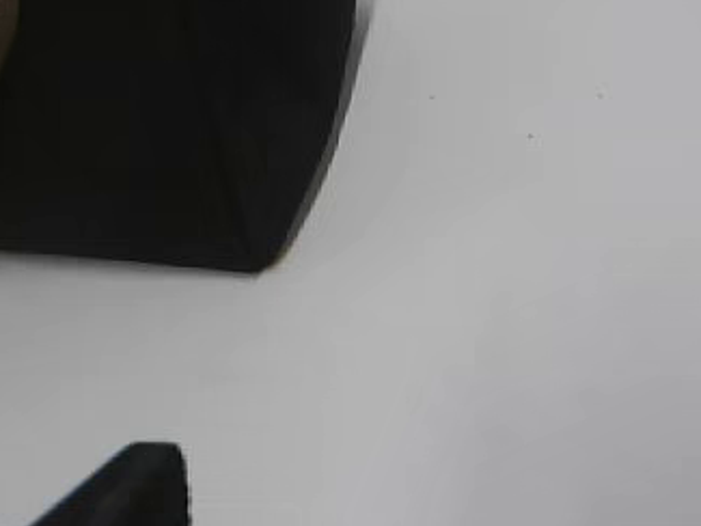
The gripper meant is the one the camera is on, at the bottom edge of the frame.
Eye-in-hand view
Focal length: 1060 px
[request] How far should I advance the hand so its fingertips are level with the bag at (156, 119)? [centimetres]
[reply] 25.2 cm
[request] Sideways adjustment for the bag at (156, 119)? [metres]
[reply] 0.100 m to the left
